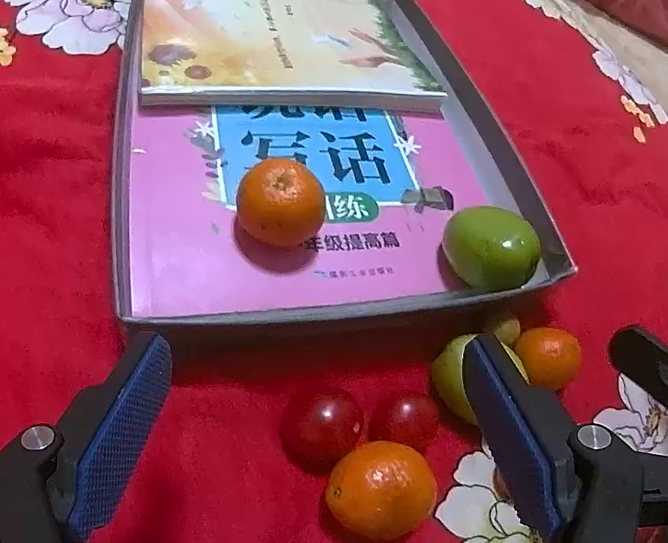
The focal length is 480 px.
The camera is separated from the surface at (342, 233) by 0.242 meters.
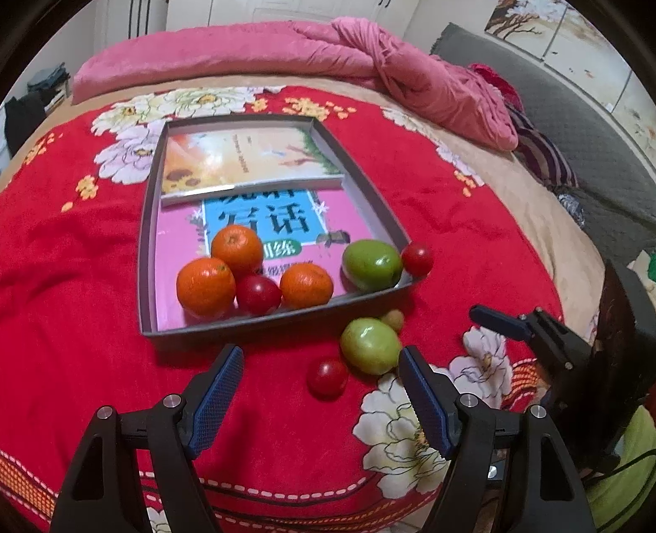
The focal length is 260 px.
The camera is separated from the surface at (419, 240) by 0.282 meters.
